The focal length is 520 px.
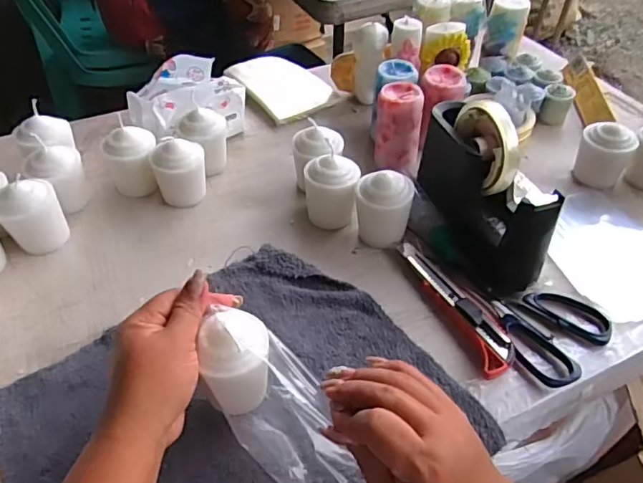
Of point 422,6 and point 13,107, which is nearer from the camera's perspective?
point 422,6

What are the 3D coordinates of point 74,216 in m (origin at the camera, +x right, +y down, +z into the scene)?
(-0.272, -0.027, 0.573)

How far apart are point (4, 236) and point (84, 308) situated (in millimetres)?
123

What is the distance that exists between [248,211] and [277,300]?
0.14 meters

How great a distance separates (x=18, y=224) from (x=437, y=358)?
0.41 m

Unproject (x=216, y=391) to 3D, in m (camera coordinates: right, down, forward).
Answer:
(-0.070, 0.100, 0.347)

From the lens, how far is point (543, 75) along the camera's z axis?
71.1cm

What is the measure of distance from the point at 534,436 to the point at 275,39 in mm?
1789

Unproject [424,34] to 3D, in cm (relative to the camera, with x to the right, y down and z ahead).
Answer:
(13.8, -27.6, 68.9)

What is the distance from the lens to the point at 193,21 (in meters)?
1.48

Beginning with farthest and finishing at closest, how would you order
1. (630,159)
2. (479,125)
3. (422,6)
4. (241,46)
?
(241,46) → (422,6) → (630,159) → (479,125)

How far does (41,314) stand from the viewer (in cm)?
48.4

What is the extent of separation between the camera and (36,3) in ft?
4.28

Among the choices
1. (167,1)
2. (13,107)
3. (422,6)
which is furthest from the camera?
(13,107)

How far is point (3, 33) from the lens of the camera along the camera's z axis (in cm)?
177.1

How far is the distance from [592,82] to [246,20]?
1.23 m

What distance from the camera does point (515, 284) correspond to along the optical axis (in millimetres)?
492

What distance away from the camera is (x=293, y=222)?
576mm

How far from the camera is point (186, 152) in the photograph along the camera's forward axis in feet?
1.82

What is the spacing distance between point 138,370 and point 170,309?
2.10 inches

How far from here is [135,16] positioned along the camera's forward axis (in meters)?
1.36

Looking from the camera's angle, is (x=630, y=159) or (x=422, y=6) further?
(x=422, y=6)

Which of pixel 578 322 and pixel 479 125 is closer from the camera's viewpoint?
pixel 578 322
